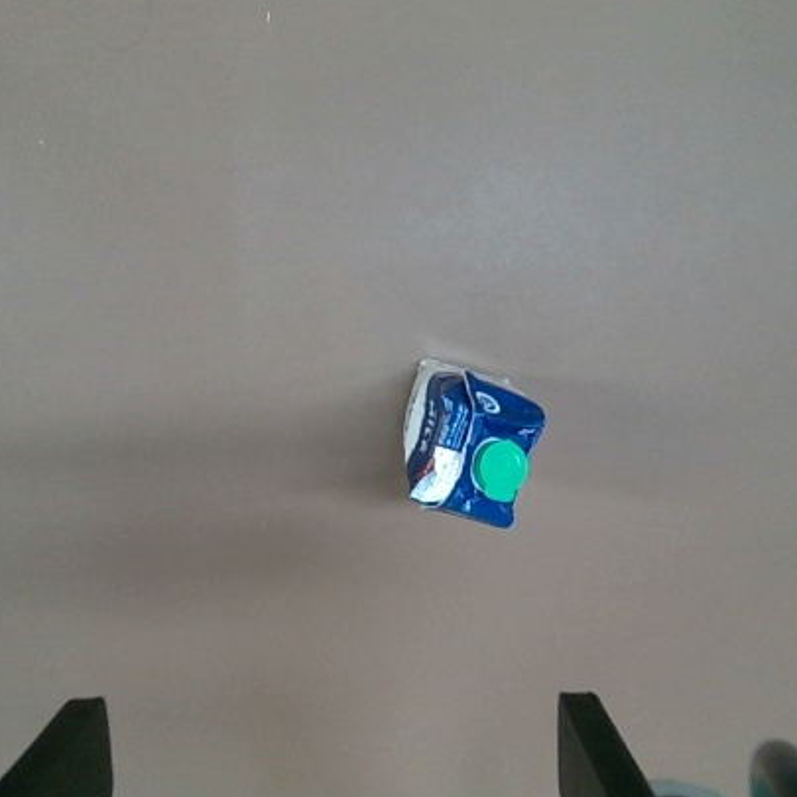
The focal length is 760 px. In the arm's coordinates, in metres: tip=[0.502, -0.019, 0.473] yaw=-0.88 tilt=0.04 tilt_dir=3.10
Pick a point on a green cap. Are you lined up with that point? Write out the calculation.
Green cap: at (500, 465)
Where the gripper would land: (380, 419)
Error right in the picture ≈ 0.073 m
Error up in the picture ≈ -0.001 m
Picture right, in the arm's axes = (cos(yaw), sin(yaw)) = (cos(-0.88), sin(-0.88)) = (0.637, -0.771)
Picture up, in the arm's axes = (-sin(yaw), cos(yaw)) = (0.771, 0.637)
Move = error right × picture right + error up × picture up = 0.073 × (0.637, -0.771) + (-0.001) × (0.771, 0.637) = (0.046, -0.057) m
Goal = tip + move = (0.502, -0.019) + (0.046, -0.057) = (0.548, -0.076) m
Distance to move = √(0.046² + (-0.057)²) = 0.073 m
Lined up (within 0.02 m)? 0.073 ≥ 0.02, so no
